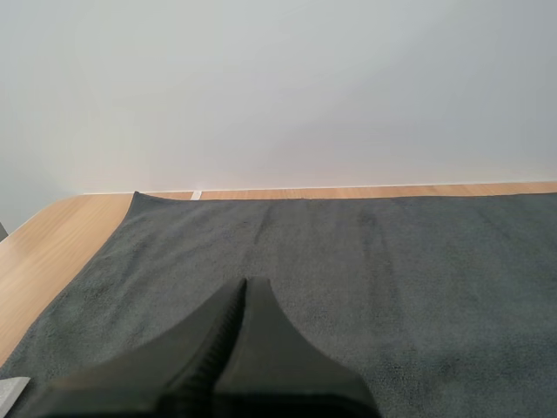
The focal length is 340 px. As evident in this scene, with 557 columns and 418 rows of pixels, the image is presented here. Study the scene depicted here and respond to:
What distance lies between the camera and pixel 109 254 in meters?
0.376

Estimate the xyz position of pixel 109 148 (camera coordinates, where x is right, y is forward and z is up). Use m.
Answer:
(-0.244, 0.474, 0.079)

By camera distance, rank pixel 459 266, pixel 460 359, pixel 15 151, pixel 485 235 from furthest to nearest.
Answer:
pixel 15 151, pixel 485 235, pixel 459 266, pixel 460 359

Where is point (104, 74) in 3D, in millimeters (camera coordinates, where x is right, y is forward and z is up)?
(-224, 421, 163)

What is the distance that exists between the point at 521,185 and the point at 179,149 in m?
0.481

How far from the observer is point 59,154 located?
48.1 centimetres

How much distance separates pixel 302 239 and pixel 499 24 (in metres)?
0.330

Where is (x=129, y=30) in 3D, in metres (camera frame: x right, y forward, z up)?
(-0.180, 0.394, 0.204)

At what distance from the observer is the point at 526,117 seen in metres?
0.436

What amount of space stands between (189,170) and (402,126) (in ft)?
0.986

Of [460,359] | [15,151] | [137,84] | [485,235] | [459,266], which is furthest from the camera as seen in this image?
[15,151]

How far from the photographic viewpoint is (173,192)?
0.507 metres

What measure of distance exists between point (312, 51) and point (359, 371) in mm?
342

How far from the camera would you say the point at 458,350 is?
0.249 metres

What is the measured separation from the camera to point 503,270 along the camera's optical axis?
32.8 centimetres

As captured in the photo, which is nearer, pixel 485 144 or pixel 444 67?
pixel 444 67

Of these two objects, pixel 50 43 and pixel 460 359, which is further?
pixel 50 43

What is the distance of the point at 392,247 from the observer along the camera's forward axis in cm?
36.0

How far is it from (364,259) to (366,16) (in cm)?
27.2

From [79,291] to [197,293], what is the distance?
0.117 meters

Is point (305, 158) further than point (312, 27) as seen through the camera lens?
Yes

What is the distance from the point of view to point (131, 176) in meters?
0.497

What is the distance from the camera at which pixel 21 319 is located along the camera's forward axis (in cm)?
30.3
